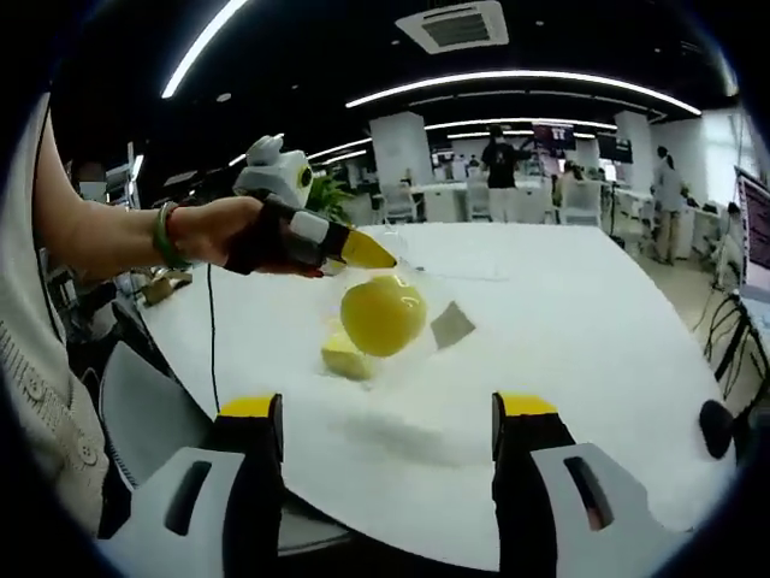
Operator: How wide does the round yellow block measure (centimetres)?
Robot: around 7.7 cm
Operator: how far away is the white table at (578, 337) from the round yellow block at (383, 314)
Measure in centimetres.
Robot: around 34.9 cm
Operator: Which object lies further away from the lens, the white table or the round yellow block?
Robot: the white table
